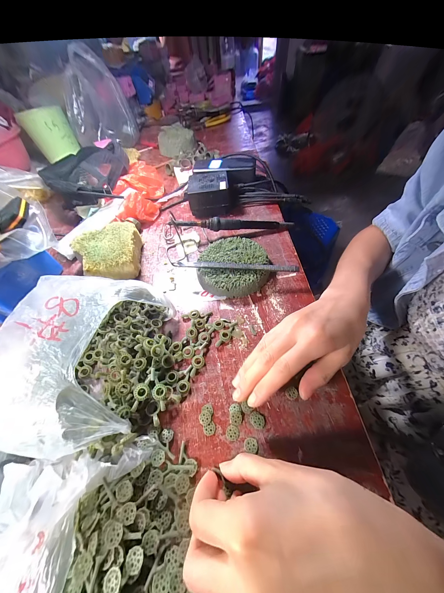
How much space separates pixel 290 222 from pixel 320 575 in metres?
0.37

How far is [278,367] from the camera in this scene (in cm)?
17.0

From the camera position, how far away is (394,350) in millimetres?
299

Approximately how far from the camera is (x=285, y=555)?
0.316 ft

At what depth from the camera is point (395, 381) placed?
294 millimetres

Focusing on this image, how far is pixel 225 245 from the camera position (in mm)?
307

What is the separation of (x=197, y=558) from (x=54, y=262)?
0.39m

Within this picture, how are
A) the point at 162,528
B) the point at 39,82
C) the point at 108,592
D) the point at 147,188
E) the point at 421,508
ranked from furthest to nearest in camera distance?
the point at 39,82
the point at 147,188
the point at 421,508
the point at 162,528
the point at 108,592

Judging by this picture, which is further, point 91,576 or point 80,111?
point 80,111

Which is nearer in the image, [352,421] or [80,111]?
[352,421]

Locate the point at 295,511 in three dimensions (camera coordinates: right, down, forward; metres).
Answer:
(0.039, 0.115, 0.108)

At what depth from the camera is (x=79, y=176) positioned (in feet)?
1.29

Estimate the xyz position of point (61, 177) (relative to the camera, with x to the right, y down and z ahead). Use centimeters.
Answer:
(-36.5, -27.0, 45.7)

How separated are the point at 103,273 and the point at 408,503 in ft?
1.66

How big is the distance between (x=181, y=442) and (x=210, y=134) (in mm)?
829

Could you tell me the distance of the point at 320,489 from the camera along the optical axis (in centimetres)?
11.5

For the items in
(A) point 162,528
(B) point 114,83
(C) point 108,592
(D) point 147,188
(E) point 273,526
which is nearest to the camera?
(E) point 273,526

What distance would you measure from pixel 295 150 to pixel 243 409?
2634 millimetres

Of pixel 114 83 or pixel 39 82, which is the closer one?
pixel 114 83

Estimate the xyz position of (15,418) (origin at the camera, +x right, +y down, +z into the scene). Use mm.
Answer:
(-164, 97, 160)

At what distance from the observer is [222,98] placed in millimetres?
824

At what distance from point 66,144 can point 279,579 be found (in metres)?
0.87

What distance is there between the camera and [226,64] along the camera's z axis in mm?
896
